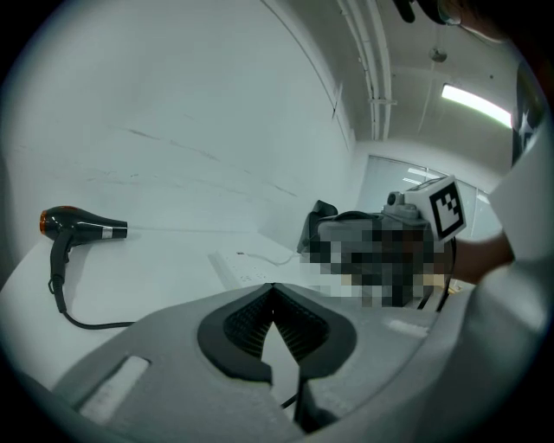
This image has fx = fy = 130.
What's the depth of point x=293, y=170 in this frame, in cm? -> 87.5
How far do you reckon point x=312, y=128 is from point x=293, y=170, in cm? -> 41.4
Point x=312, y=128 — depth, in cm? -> 89.4
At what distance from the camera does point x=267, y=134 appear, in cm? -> 61.3
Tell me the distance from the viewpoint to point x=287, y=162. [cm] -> 80.6
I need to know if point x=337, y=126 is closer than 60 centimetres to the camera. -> No.
